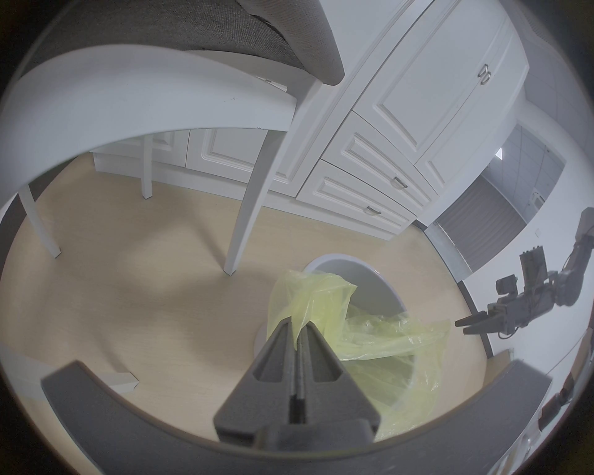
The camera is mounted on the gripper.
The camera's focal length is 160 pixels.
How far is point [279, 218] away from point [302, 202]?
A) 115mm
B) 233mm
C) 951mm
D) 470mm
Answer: A
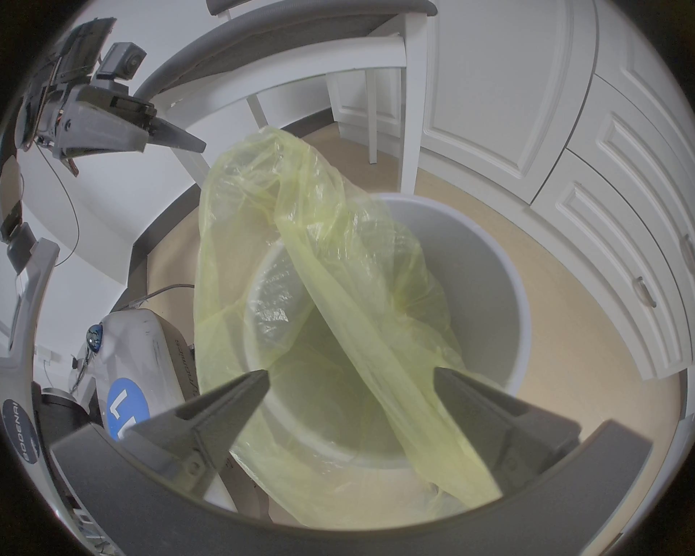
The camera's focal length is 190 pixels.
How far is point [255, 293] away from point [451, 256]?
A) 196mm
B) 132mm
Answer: A
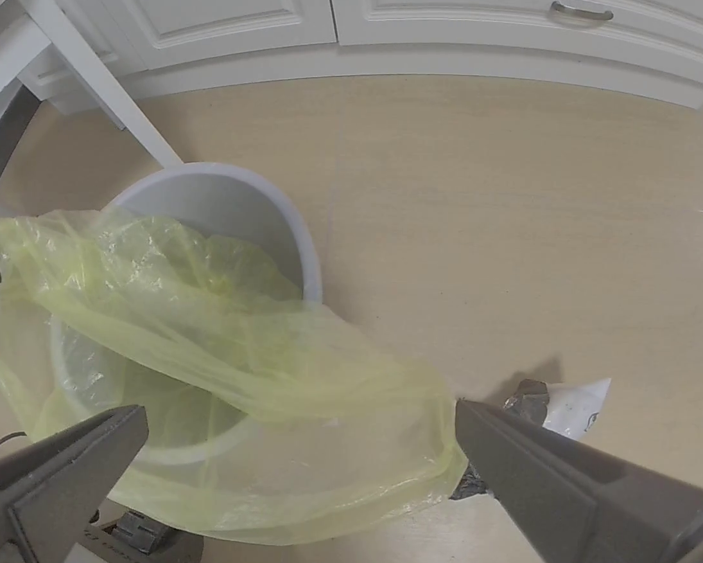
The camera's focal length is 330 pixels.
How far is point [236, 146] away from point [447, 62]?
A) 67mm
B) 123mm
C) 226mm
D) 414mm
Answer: D
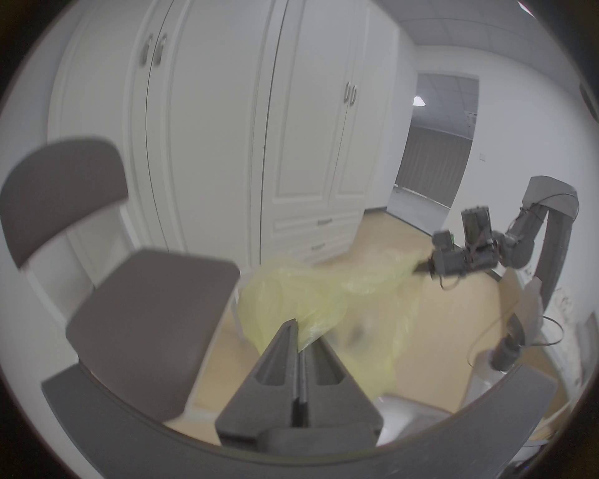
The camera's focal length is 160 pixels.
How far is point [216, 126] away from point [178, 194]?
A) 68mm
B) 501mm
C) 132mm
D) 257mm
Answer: D
